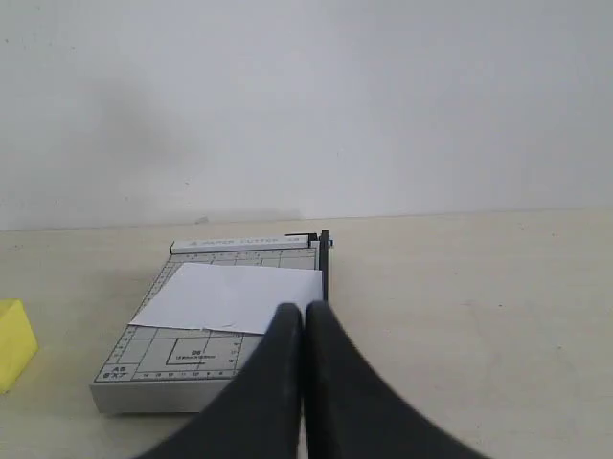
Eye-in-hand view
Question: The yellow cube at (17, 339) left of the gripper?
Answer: yes

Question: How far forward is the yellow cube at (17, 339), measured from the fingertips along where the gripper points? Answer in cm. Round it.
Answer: 28 centimetres

